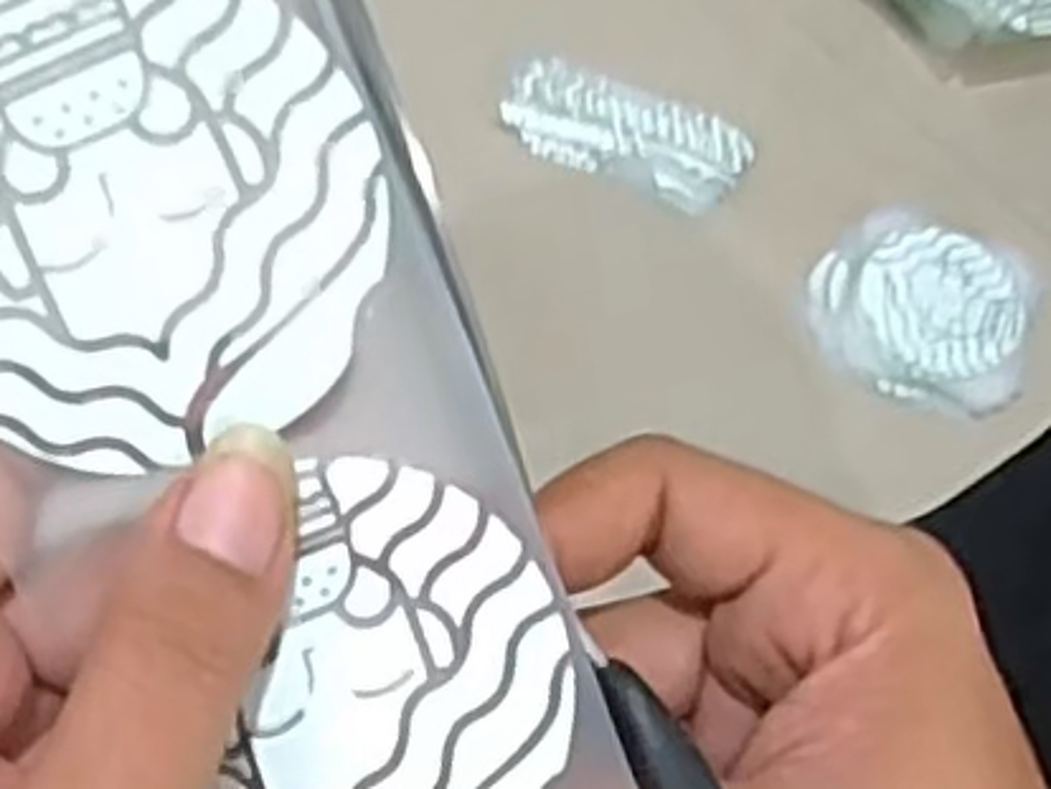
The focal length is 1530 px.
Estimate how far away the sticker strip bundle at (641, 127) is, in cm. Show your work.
Opposite edges: (503, 92), (745, 178)
Physical size ≈ 11.4 cm
Apparent size = sqrt((745 - 503)^2 + (178 - 92)^2) = 257 px
Distance from the camera = focal length * physical size / apparent size = 1530 * 11.4 / 257 = 67.9 cm
